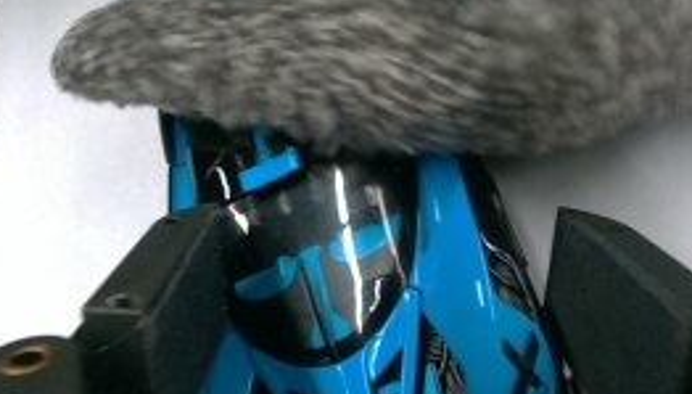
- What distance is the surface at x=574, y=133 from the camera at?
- About 4.0 in
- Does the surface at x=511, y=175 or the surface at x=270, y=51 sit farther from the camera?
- The surface at x=511, y=175
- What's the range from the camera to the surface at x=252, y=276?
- About 3.5 in
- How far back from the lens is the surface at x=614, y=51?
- About 3.7 in
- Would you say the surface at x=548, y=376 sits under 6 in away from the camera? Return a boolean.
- True
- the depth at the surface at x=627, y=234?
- About 3.1 in
